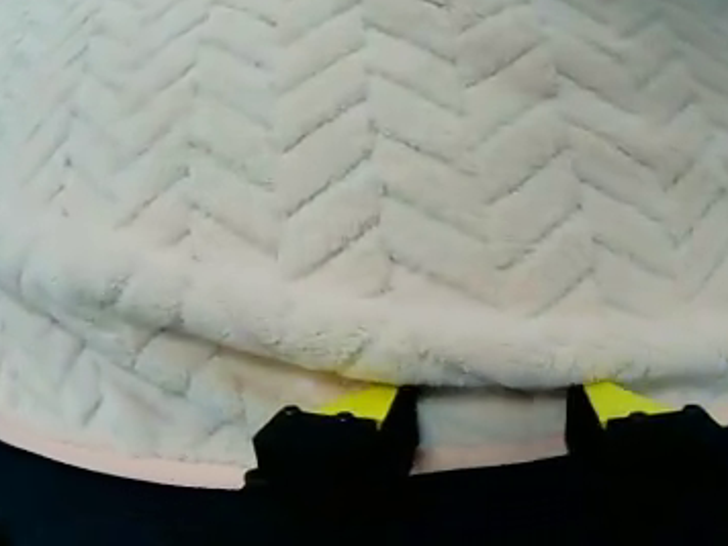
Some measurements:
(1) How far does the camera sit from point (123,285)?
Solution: Roughly 10.7 cm
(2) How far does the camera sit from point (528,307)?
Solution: Roughly 10.1 cm
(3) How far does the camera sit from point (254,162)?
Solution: Roughly 11.0 cm
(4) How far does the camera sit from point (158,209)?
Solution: Roughly 11.2 cm
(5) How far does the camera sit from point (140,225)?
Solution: Roughly 11.2 cm
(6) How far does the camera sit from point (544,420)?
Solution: Roughly 9.9 cm
